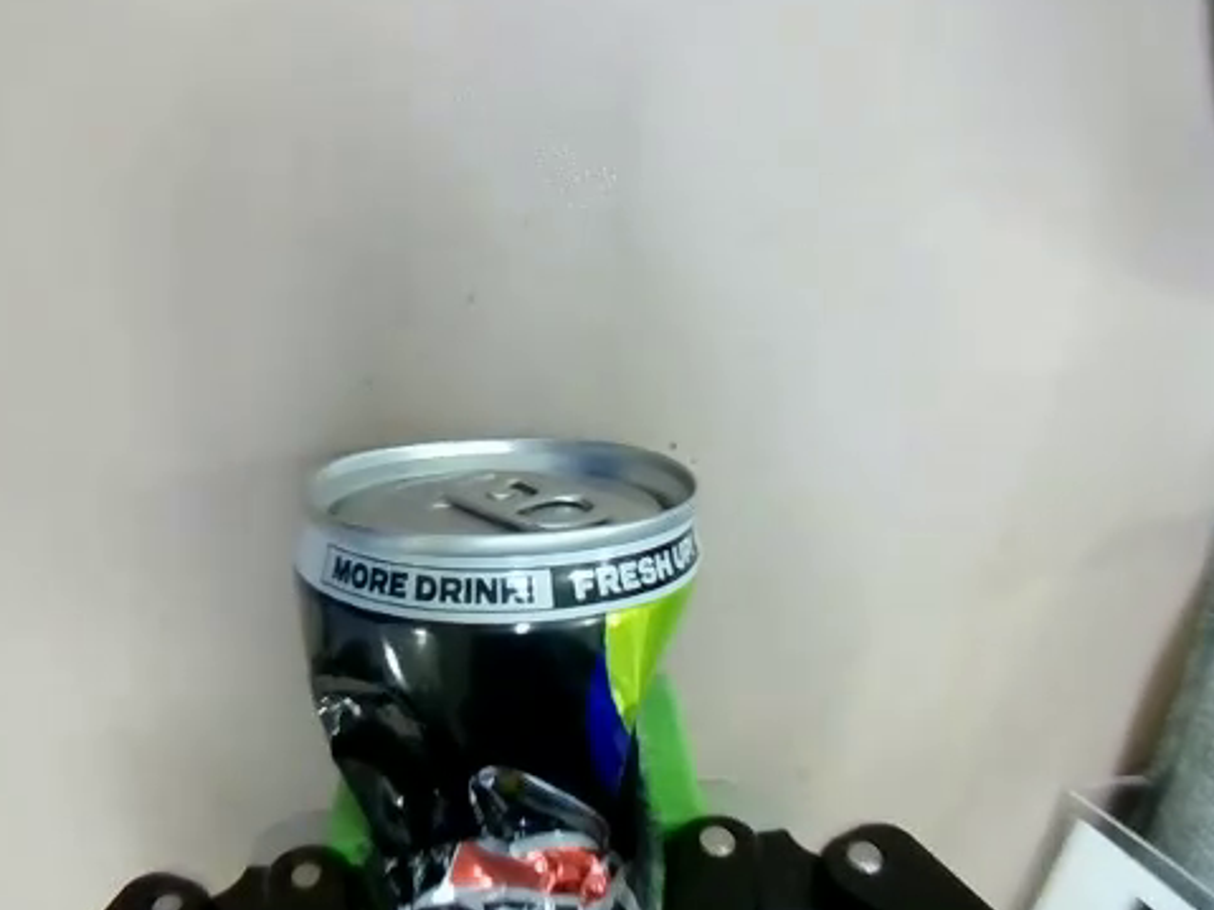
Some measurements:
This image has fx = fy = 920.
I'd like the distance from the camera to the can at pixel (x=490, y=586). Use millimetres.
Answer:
approximately 103 mm
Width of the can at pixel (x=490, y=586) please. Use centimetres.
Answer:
approximately 4.5 cm
